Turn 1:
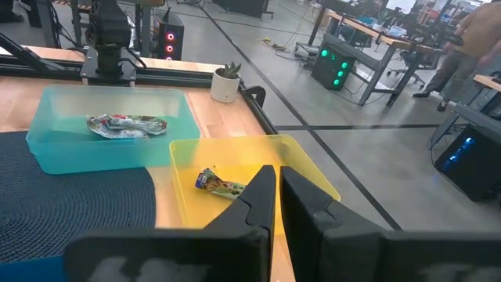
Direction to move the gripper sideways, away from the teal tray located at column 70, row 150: right.
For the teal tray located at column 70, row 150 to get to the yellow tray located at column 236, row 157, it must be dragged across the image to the right.
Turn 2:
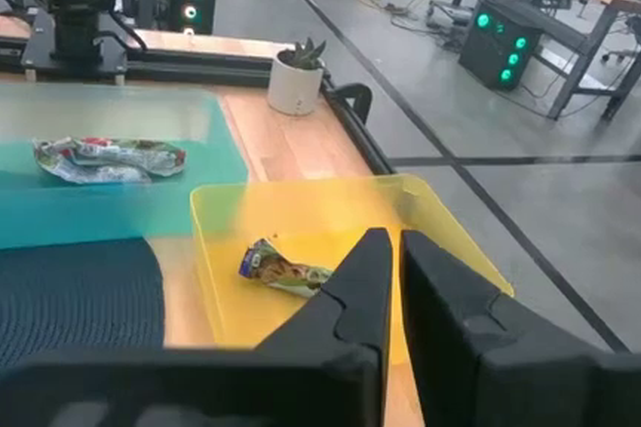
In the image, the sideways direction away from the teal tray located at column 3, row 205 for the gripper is right.
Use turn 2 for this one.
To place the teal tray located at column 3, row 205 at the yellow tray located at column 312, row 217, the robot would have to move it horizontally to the right in the image.
